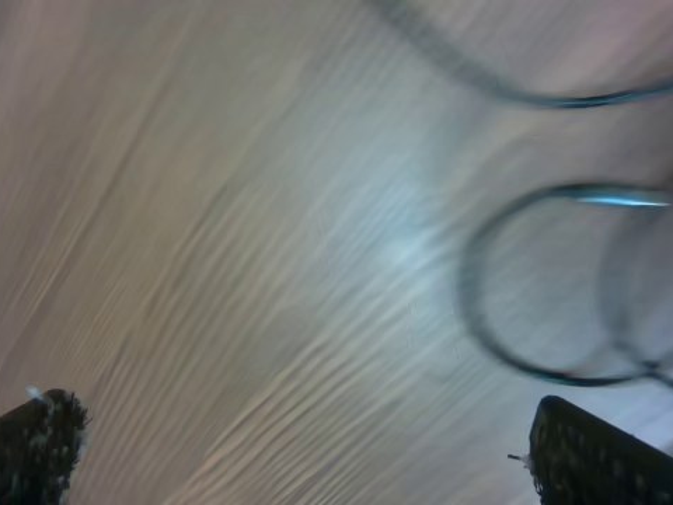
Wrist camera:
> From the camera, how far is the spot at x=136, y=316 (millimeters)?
I'd estimate 380 millimeters.
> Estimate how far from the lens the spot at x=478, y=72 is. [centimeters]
25.7 centimeters or so.
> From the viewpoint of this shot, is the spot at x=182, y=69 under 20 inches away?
yes
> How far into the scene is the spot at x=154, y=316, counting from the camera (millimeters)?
I'd estimate 373 millimeters.
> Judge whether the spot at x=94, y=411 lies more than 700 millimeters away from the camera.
no
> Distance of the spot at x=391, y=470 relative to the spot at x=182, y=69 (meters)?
Approximately 0.323 meters.
